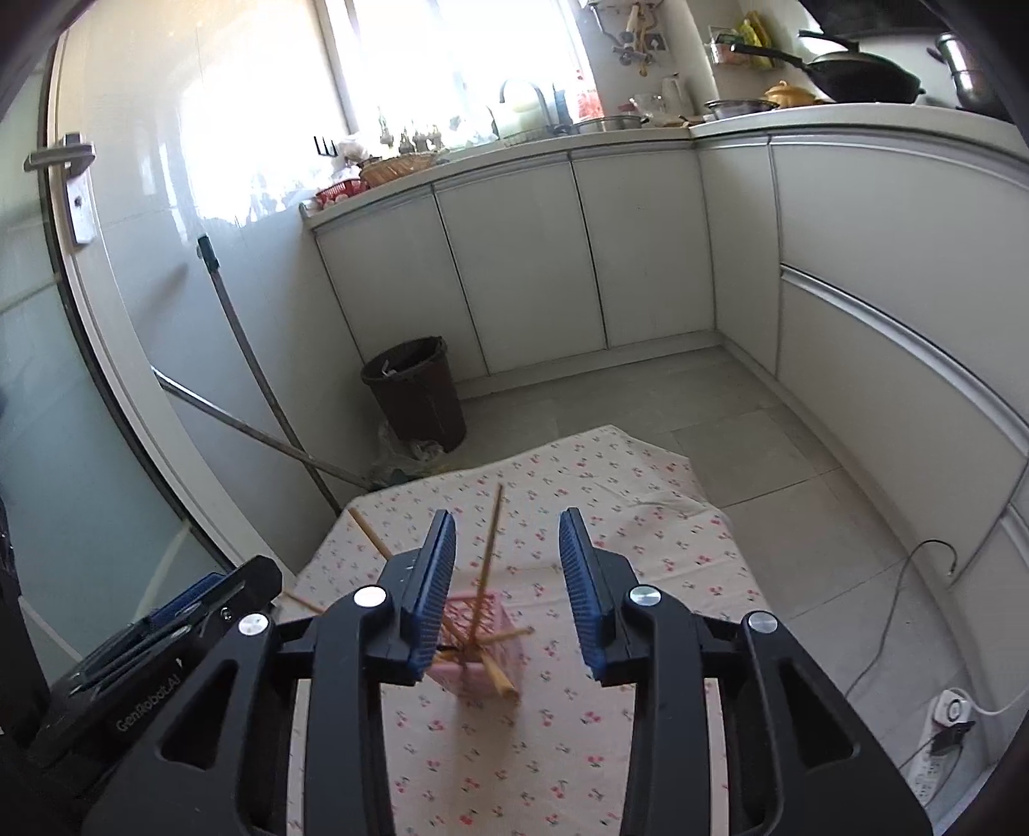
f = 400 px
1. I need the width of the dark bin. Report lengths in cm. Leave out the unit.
21.4
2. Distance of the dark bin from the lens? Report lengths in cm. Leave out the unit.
99.4
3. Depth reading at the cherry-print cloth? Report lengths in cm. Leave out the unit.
25.8
